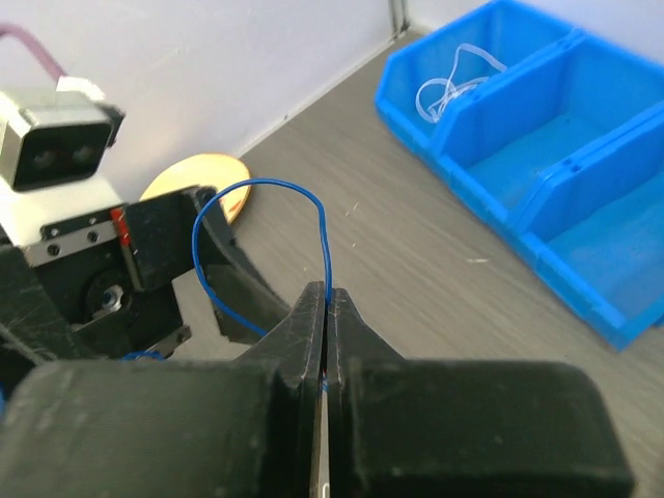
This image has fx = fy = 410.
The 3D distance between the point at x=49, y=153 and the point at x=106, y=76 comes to 48.5 centimeters.
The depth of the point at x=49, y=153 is 18.2 centimeters.
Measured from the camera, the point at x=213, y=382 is 3.4 centimeters away.
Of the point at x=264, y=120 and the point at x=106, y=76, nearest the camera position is the point at x=106, y=76.
